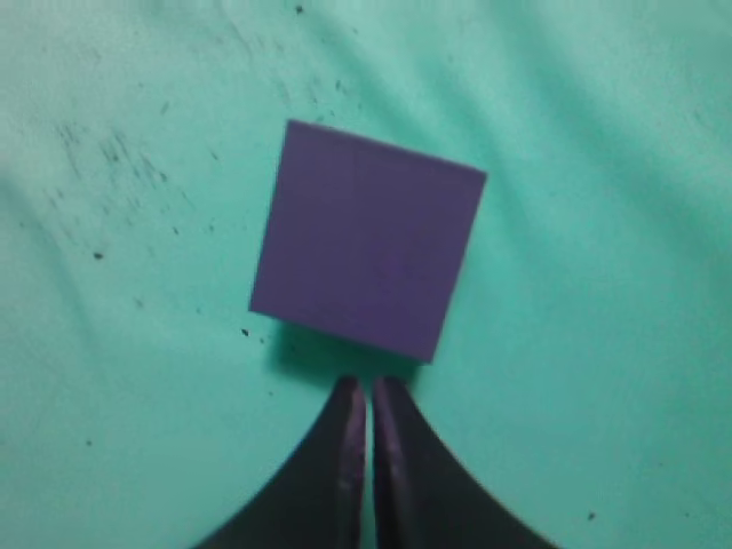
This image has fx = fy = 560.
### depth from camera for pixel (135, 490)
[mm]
Approximately 242 mm.

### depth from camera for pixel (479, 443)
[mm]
Approximately 221 mm.

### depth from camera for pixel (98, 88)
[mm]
Approximately 211 mm.

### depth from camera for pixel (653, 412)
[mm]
Approximately 212 mm.

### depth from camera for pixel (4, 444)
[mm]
Approximately 246 mm.

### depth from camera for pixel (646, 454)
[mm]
Approximately 215 mm.

